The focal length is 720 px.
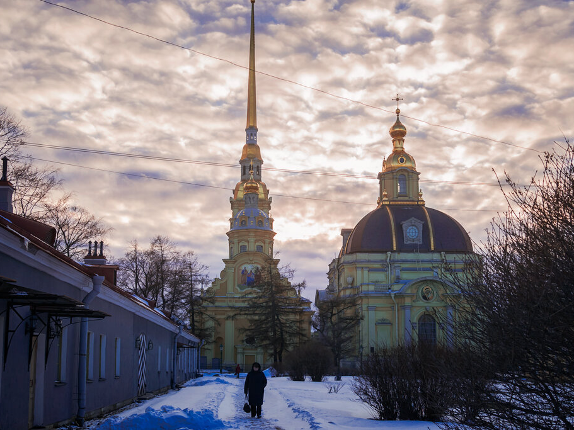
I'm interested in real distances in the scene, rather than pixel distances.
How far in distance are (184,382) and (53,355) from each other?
25.8 m

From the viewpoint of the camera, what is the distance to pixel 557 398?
23.5ft

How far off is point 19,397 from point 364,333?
60.4m

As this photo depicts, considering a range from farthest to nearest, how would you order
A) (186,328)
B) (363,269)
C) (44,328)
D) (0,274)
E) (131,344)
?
(363,269)
(186,328)
(131,344)
(44,328)
(0,274)

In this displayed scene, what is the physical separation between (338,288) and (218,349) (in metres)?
14.3

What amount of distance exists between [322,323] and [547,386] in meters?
49.6

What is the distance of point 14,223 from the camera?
42.0 feet

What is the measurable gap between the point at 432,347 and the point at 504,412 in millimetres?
7712

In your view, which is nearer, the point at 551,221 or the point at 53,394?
the point at 551,221

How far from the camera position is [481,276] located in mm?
8505

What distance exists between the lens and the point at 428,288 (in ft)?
225

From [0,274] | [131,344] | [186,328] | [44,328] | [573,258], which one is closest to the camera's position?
[573,258]

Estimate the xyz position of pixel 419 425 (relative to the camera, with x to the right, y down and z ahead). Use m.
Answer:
(2.51, 4.00, 13.66)

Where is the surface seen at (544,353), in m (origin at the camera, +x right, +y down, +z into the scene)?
(2.56, 1.38, 7.16)

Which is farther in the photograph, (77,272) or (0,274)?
(77,272)

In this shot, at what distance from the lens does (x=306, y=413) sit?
55.3ft

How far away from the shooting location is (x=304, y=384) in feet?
117

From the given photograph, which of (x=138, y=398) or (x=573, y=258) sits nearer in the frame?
(x=573, y=258)

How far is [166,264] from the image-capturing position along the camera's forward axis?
51354 millimetres

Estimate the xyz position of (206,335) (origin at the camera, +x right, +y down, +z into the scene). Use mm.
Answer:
(-7051, 10580, 63097)

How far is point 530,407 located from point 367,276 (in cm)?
6562

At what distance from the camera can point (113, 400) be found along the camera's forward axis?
58.5 ft

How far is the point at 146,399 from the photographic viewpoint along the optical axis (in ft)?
73.4
